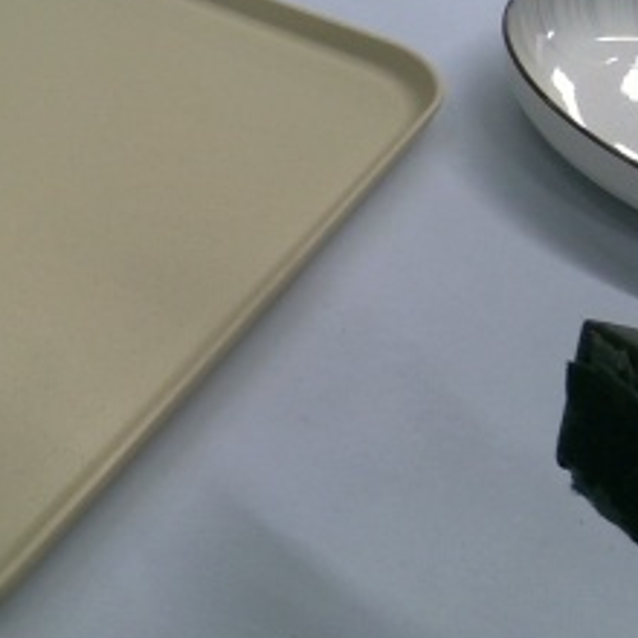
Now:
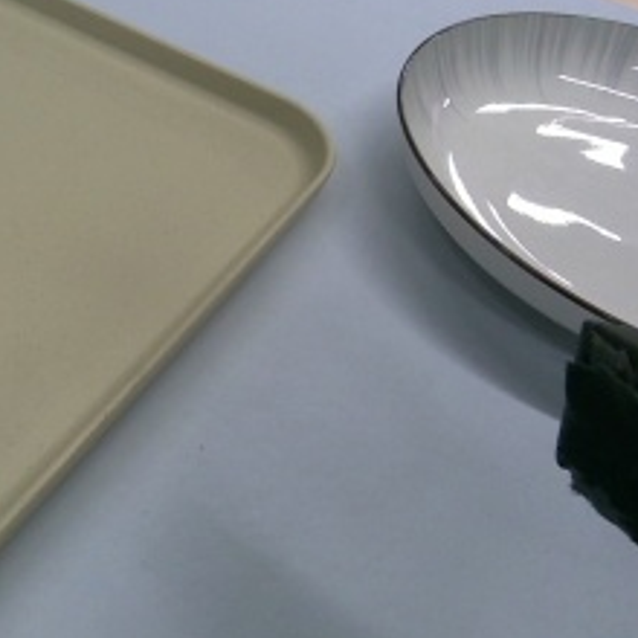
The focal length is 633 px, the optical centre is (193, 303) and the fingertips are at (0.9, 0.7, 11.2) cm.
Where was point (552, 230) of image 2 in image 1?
out of view
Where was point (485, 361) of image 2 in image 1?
[607, 265]
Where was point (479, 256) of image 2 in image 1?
[596, 169]
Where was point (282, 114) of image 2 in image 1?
[390, 58]
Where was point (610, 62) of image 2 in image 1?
out of view
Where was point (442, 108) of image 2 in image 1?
[546, 41]
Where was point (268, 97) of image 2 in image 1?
[377, 41]
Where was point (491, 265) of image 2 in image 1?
[609, 176]
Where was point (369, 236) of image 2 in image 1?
[482, 159]
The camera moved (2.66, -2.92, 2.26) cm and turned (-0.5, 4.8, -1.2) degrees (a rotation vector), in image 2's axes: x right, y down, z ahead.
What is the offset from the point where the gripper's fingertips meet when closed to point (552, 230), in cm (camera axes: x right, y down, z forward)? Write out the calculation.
Match in image 1: out of view, so can't triangulate
Depth by eye ~ 21.9 cm
Right of the camera = (x - centre x) * depth / focal length = (552 - 193) * 21.9 / 633 = 12.4 cm
Down from the camera = (y - centre y) * depth / focal length = (230 - 303) * 21.9 / 633 = -2.5 cm
From the fingertips = (right, down, depth) - fingertips = (12.4, -2.5, 21.9) - (0.9, 0.7, 11.2) = (11.5, -3.2, 10.7) cm
Between the fingers? no
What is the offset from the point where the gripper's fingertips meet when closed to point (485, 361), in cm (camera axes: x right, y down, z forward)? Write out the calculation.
Match in image 1: (607, 265)
Lens distortion: small
With the camera's turn undone = (607, 265) rotated by (0.5, -4.8, 1.2) degrees = (536, 269)
Shift in y = 269 - 361 = -92 px
Pixels from centre = 269 - 303 = -34 px
Depth = (focal length * move down - pixels from centre * move ahead) / shift = (633 * (-2.92) - (-34) * 2.26) / (-92) = (-1848.36 - (-76.84)) / (-92) = -1771.52 / (-92) = 19.3 cm
Right of the camera = (x - centre x) * depth / focal length = (485 - 193) * 19.3 / 633 = 8.9 cm
Down from the camera = (y - centre y) * depth / focal length = (361 - 303) * 19.3 / 633 = 1.8 cm
From the fingertips = (right, down, depth) - fingertips = (8.9, 1.8, 19.3) - (0.9, 0.7, 11.2) = (8.0, 1.1, 8.1) cm
Between the fingers? no
